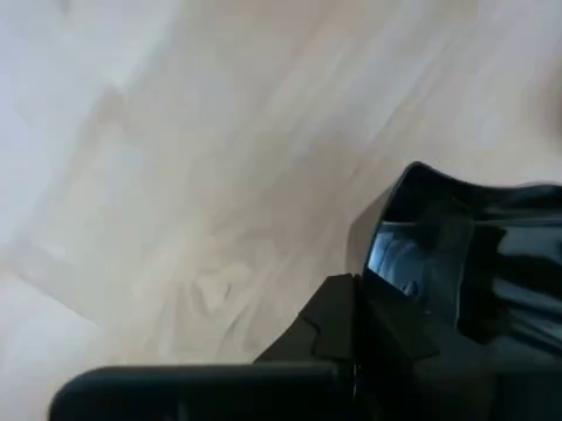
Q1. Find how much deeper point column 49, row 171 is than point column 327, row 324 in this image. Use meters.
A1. Approximately 0.095 meters.

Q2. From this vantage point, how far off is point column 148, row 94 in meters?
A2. Approximately 0.161 meters.

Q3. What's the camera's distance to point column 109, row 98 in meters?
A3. Approximately 0.161 meters.

